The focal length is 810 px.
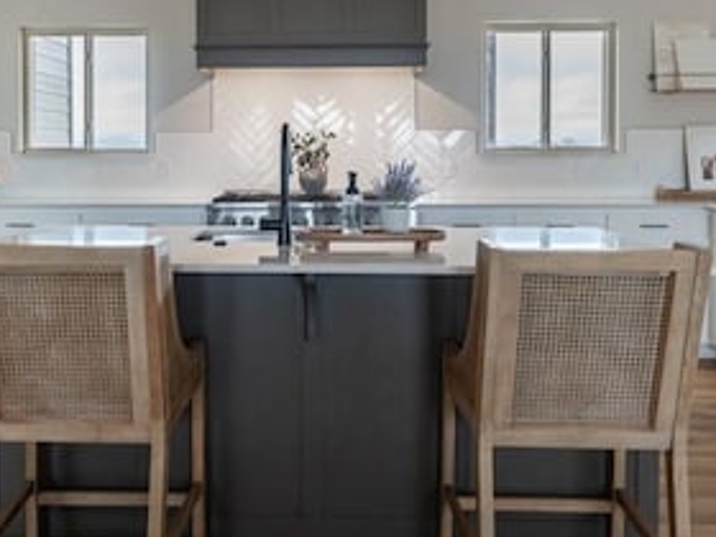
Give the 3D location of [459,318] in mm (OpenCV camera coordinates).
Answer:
(288, 135, 2409)

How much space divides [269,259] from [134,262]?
0.60 m

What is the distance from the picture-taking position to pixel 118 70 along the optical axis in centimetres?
498

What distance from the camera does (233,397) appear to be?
2411 millimetres

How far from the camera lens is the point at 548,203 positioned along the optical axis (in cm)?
464

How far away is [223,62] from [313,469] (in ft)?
8.60

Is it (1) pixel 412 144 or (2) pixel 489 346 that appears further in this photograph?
(1) pixel 412 144

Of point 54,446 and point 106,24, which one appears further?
point 106,24

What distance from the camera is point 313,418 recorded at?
2418mm

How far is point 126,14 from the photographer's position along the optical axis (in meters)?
4.85

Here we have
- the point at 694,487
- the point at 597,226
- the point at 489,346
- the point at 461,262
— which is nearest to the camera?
the point at 489,346

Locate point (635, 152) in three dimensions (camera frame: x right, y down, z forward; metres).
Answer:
(1.70, -0.73, 5.05)

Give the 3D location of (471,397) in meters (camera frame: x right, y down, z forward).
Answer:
(0.27, 0.30, 2.01)

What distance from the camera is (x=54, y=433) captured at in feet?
6.17

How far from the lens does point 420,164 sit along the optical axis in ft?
16.5

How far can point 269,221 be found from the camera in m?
4.36

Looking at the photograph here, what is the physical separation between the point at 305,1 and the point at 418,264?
8.35 feet

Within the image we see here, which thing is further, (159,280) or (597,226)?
(597,226)

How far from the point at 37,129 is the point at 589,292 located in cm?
419

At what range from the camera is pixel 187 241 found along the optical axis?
277 centimetres

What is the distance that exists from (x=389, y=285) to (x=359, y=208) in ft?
6.89

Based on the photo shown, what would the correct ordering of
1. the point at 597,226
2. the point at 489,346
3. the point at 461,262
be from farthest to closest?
the point at 597,226
the point at 461,262
the point at 489,346

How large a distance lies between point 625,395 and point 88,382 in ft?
3.96
